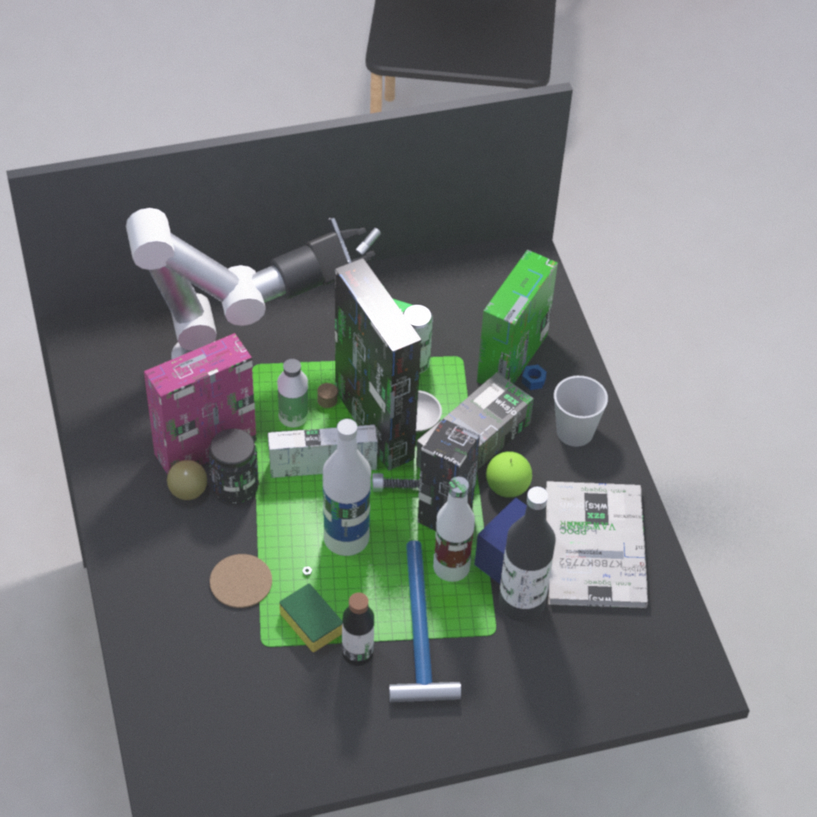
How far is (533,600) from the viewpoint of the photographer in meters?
2.945

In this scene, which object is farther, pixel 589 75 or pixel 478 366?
pixel 589 75

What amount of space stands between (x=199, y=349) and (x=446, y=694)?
69.0 centimetres

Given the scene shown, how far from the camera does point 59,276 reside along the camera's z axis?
3.286m

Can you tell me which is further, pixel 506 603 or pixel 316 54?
pixel 316 54

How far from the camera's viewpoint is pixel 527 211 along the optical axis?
3472 millimetres

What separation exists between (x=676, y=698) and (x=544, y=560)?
12.28 inches

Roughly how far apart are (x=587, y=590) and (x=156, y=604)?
2.300 feet

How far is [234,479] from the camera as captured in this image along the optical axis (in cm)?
305.6

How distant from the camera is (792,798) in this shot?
12.218 feet

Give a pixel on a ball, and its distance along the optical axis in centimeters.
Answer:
(187, 479), 307.1 centimeters

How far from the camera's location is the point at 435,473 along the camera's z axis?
2.970 metres

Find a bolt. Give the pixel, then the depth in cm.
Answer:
(392, 483), 312.8 cm

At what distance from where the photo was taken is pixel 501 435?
10.387 ft

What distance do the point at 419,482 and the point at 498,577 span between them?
0.225 meters

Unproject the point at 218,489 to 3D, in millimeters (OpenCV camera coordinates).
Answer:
(-318, 136, 3093)

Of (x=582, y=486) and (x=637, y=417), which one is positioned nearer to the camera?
(x=582, y=486)

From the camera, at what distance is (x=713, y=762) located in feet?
12.363

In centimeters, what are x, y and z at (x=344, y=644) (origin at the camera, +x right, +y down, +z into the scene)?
(-10.1, 37.0, 290.2)
